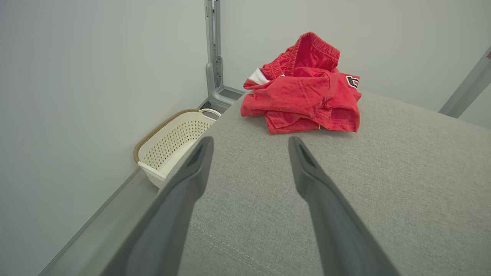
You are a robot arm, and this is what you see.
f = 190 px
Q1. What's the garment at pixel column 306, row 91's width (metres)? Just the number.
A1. 0.224

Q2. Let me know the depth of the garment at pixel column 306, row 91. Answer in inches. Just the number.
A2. 11.2

